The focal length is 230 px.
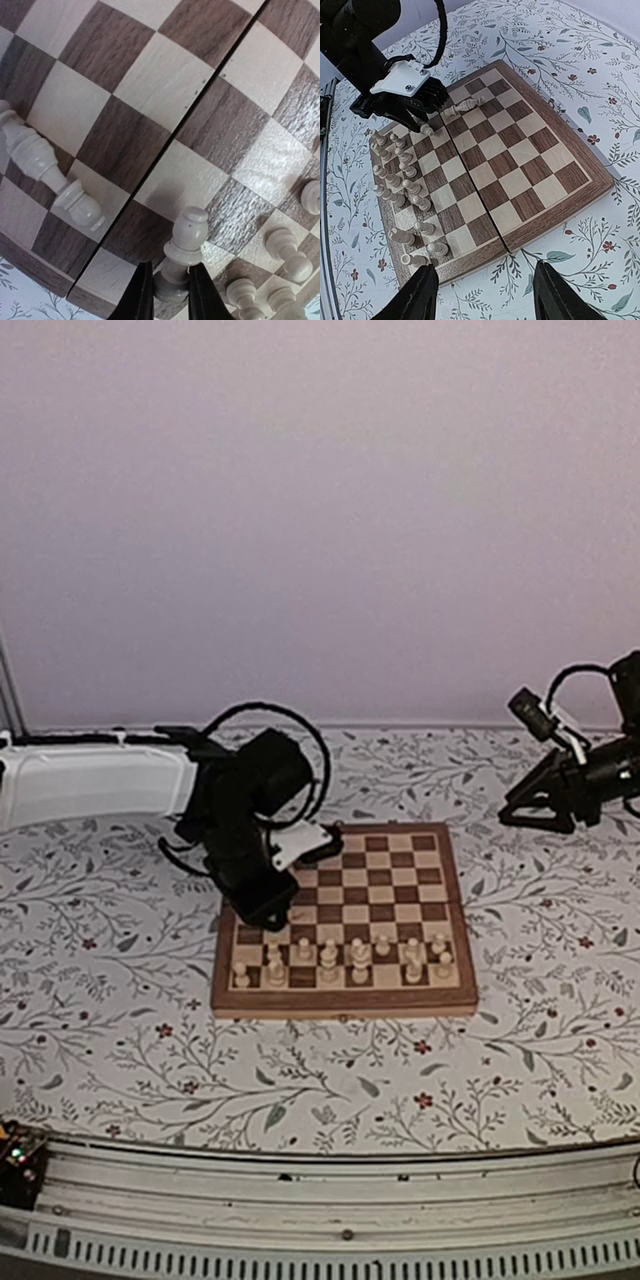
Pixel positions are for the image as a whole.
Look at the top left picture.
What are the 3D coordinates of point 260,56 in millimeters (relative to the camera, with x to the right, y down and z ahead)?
(41, -42, 80)

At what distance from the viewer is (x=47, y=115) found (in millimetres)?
88

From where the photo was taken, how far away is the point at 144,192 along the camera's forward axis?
0.094 m

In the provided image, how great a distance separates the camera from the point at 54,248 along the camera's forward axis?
0.102 m

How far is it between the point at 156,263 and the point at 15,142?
3.26 inches

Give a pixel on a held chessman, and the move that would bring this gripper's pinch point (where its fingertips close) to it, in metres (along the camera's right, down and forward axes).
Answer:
[184, 250], offset (0.004, -0.018, -0.018)

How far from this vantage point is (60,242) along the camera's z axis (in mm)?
101

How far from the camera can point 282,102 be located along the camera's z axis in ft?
0.276

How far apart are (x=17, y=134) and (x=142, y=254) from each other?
7.6cm

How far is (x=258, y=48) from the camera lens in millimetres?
79

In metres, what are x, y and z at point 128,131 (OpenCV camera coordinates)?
(-0.012, -0.011, 0.088)

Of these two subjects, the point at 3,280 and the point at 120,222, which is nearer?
the point at 120,222

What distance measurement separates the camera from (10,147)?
0.254ft

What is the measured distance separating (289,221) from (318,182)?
2.4 centimetres

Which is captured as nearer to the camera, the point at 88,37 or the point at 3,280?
the point at 88,37

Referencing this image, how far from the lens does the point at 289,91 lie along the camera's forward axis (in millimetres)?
83
